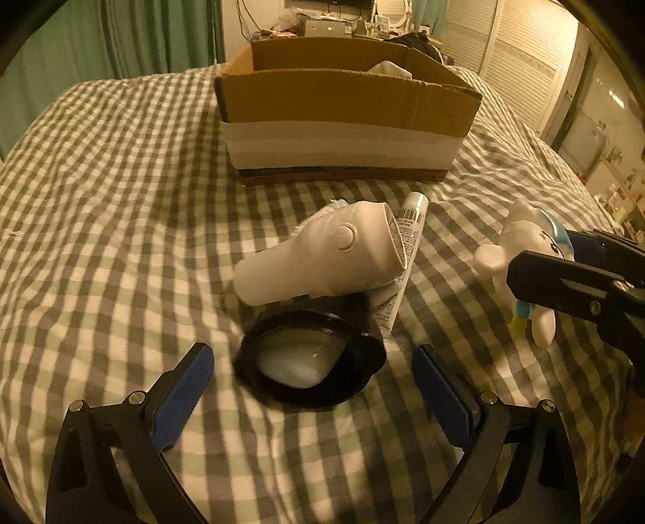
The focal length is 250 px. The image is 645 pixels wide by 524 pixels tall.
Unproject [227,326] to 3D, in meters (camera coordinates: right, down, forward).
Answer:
(-0.052, 0.031, 0.143)

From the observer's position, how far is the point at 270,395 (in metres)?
0.116

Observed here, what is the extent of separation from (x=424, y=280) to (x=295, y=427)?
0.390ft

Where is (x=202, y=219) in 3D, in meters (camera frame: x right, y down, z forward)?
(-0.092, -0.047, 0.188)

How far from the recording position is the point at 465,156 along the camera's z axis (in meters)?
0.224

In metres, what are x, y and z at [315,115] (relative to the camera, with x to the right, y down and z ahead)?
(0.001, -0.118, 0.155)

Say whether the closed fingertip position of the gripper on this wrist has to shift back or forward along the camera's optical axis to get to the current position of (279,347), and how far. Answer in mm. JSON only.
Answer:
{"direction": "back", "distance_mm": 21}

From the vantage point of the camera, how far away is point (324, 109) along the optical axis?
151 millimetres

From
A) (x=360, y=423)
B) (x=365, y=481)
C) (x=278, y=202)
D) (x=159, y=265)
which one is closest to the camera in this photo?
(x=365, y=481)

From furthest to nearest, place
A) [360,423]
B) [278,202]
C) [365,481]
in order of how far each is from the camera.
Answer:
[278,202]
[360,423]
[365,481]

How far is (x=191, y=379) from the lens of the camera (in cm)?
8.3

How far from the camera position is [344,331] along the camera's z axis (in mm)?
104

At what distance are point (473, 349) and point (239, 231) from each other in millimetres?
178

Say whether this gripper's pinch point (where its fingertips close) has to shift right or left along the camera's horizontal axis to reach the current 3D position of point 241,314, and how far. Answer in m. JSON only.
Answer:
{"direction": "left", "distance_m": 0.046}

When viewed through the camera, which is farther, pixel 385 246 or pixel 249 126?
pixel 249 126

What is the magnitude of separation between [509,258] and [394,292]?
79 millimetres

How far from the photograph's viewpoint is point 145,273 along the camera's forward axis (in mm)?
134

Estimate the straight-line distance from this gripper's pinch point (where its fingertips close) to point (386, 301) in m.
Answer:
0.052

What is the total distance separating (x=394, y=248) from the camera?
0.104 meters

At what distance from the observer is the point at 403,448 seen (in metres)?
0.087

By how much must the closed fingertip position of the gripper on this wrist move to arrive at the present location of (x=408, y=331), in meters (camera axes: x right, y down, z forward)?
(0.055, -0.003, 0.004)

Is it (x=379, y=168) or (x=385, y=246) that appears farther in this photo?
(x=379, y=168)

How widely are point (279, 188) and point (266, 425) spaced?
18.9 cm

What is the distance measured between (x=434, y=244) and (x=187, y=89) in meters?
0.388

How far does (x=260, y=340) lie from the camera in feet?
0.360

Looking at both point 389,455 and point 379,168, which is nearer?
point 389,455

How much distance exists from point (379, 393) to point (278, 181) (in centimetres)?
19.2
